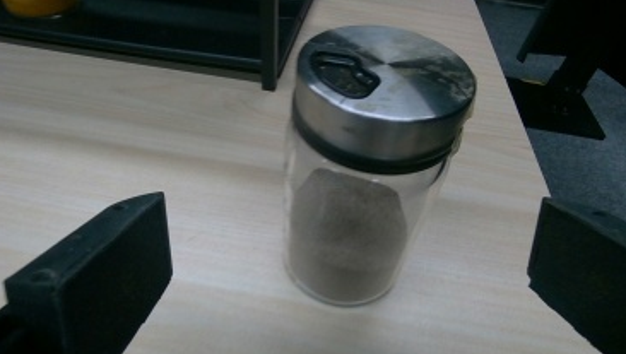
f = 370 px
Query: Depth reading at the tabletop located at [125, 139] (mm)? Answer in JSON.
Result: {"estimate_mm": 310}
Query: Tell me which of the spot at [303, 271] and the spot at [45, 81] sits nearer to the lens. Answer in JSON.
Result: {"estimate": "spot at [303, 271]"}
Query: How far back from the lens is the spot at [344, 67] (mm)? Answer in JSON.
Result: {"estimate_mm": 153}
